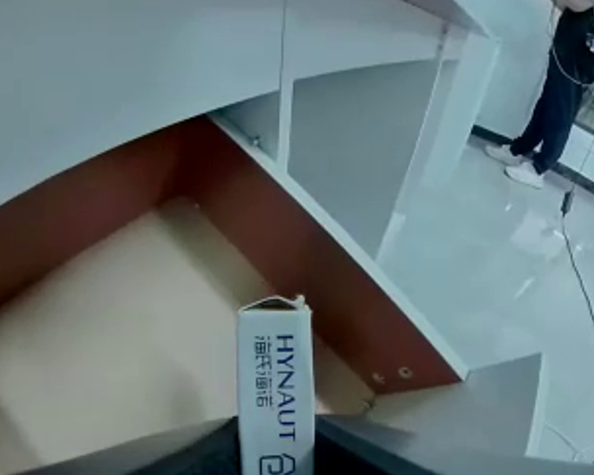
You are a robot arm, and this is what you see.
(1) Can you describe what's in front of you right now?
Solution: My gripper is holding a small white carton with dark lettering above an open drawer that has reddish-brown sides and a pale bottom. The furniture around it is white and gray. Off to the right, someone in dark trousers and white shoes stands on a shiny floor near a black cable.
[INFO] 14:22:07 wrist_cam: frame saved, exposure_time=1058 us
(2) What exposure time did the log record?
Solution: 1058 us
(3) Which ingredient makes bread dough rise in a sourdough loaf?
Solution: The sourdough starter, with its wild yeast.
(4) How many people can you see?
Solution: I can see one person, only partly in view.
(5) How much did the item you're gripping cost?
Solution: I can't tell its price from this photo.
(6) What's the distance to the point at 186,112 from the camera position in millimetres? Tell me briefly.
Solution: Roughly 143mm from the viewpoint.
